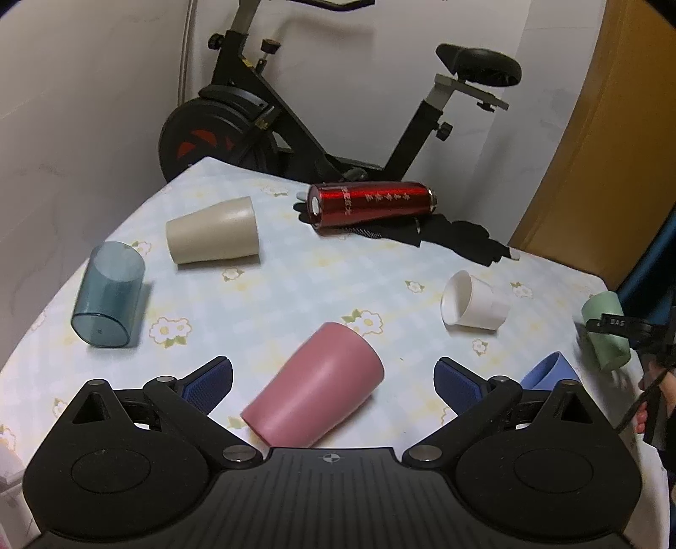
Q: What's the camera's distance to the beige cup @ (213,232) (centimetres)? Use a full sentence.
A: Measured from the camera, the beige cup @ (213,232) is 32.6 cm away.
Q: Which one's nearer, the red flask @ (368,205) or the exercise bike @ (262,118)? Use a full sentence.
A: Of the exercise bike @ (262,118) and the red flask @ (368,205), the one nearer the lens is the red flask.
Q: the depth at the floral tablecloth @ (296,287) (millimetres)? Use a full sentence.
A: From the lens, the floral tablecloth @ (296,287) is about 361 mm away.
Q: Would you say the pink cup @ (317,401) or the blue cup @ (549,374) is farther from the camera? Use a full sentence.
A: Checking the pink cup @ (317,401) against the blue cup @ (549,374), the farther from the camera turns out to be the blue cup.
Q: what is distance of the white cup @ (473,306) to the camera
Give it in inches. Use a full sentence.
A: The white cup @ (473,306) has a depth from the camera of 12.7 in.
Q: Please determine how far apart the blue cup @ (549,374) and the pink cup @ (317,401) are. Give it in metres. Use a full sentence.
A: Measured in 3D, the distance from the blue cup @ (549,374) to the pink cup @ (317,401) is 0.228 m.
